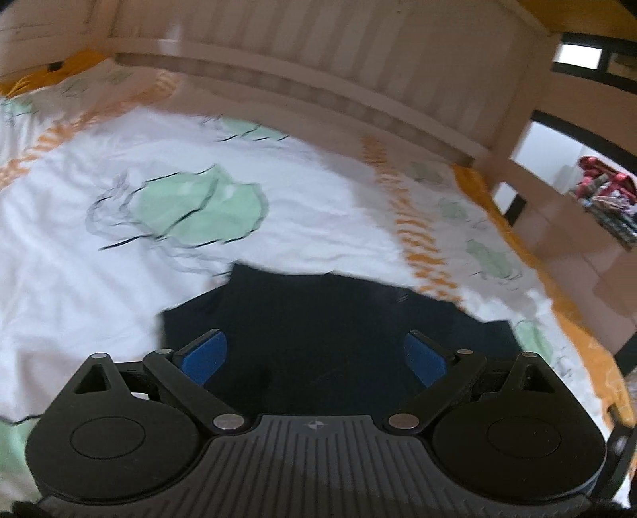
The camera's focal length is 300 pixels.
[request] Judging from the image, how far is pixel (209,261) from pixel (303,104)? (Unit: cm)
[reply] approximately 91.9 cm
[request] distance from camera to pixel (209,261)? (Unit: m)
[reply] approximately 0.335 m
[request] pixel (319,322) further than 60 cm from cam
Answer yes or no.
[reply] no
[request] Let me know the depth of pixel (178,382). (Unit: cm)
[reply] approximately 7.5 cm
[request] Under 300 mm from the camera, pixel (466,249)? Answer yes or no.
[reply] no
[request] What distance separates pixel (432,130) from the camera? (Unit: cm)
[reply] approximately 105.9 cm
